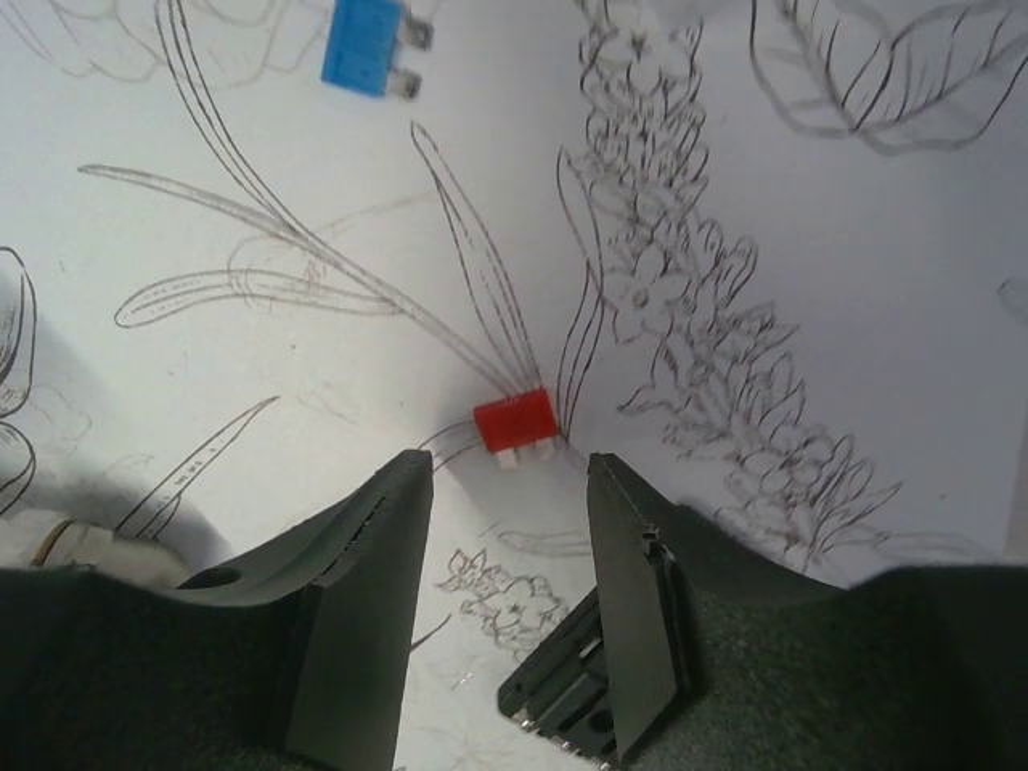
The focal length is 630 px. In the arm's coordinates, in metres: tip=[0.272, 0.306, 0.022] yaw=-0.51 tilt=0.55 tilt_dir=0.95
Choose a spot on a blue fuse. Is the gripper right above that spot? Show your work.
Blue fuse: pixel (370, 28)
Spot straight below the gripper: (493, 446)
Error right in the picture ≈ -0.024 m
Error up in the picture ≈ 0.093 m
Picture right, in the arm's axes = (cos(yaw), sin(yaw)) = (cos(-0.51), sin(-0.51)) = (0.873, -0.488)
Picture up, in the arm's axes = (-sin(yaw), cos(yaw)) = (0.488, 0.873)
Move = error right * picture right + error up * picture up = -0.024 * (0.873, -0.488) + 0.093 * (0.488, 0.873) = (0.024, 0.093) m
Goal = tip + move = (0.272, 0.306) + (0.024, 0.093) = (0.296, 0.399) m
Length of the move = sqrt(0.024^2 + 0.093^2) = 0.096 m
Lined up (within 0.02 m)? 0.096 >= 0.02, so no
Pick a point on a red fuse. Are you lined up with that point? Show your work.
Red fuse: pixel (516, 421)
Spot straight below the gripper: (493, 446)
Error right in the picture ≈ 0.006 m
Error up in the picture ≈ 0.007 m
Picture right, in the arm's axes = (cos(yaw), sin(yaw)) = (cos(-0.51), sin(-0.51)) = (0.873, -0.488)
Picture up, in the arm's axes = (-sin(yaw), cos(yaw)) = (0.488, 0.873)
Move = error right * picture right + error up * picture up = 0.006 * (0.873, -0.488) + 0.007 * (0.488, 0.873) = (0.009, 0.003) m
Goal = tip + move = (0.272, 0.306) + (0.009, 0.003) = (0.281, 0.309) m
Length of the move = sqrt(0.009^2 + 0.003^2) = 0.009 m
Lined up (within 0.02 m)? 0.009 < 0.02, so yes
